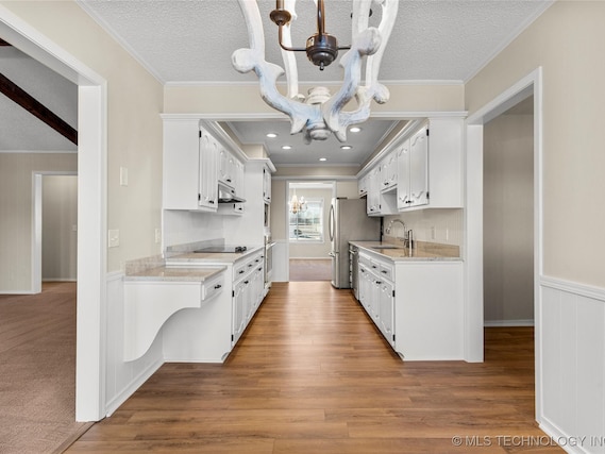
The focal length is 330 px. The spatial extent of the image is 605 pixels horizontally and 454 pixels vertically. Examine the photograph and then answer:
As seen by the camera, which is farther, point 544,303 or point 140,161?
point 140,161

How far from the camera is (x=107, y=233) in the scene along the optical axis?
2.19 meters

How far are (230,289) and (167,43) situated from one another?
2052mm

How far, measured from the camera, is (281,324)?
4.06 meters

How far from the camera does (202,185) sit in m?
3.20

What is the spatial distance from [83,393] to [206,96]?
8.39 ft

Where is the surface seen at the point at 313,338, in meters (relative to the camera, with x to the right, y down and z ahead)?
(0.12, 1.21, 3.56)

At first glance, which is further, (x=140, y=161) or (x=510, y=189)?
(x=510, y=189)

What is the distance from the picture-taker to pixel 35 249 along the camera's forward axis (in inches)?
232

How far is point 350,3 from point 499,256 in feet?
11.0

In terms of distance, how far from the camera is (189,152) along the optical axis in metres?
3.09

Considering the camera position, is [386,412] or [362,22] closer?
[362,22]

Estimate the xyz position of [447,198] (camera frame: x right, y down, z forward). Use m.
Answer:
(1.35, -0.27, 3.06)

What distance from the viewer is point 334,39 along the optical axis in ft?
3.59

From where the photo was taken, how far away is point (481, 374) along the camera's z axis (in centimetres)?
270

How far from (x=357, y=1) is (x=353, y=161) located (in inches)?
234

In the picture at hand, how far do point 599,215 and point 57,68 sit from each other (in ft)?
9.81

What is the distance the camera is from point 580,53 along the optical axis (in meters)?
1.71

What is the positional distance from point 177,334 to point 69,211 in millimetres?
6020

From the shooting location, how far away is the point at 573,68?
69.0 inches

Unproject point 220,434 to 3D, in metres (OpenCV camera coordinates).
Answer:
(-0.48, 1.22, 1.94)

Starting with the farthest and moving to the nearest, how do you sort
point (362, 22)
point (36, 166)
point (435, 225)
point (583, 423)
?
point (36, 166), point (435, 225), point (583, 423), point (362, 22)

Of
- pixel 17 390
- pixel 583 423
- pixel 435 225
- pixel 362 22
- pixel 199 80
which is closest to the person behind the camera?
pixel 362 22
